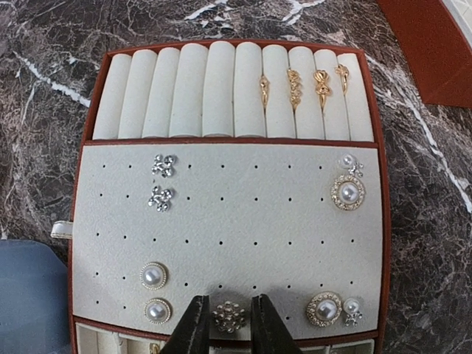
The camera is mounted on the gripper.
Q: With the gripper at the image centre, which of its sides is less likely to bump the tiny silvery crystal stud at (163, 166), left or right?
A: right
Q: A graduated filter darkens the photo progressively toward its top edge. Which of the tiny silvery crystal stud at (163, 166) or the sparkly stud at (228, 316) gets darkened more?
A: the tiny silvery crystal stud
